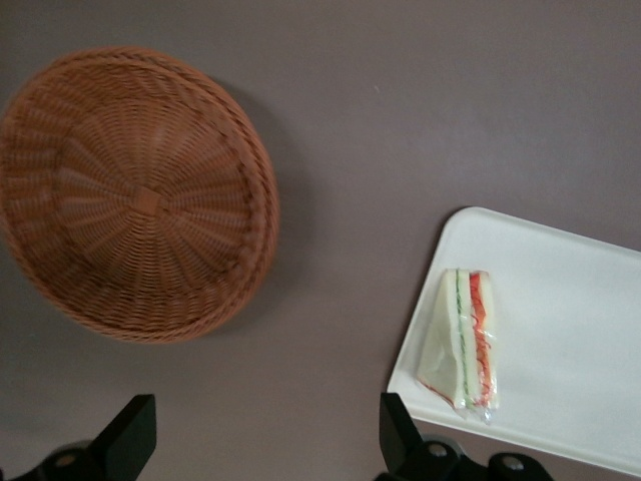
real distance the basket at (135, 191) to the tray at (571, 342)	524mm.
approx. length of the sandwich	151mm.
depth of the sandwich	401mm.
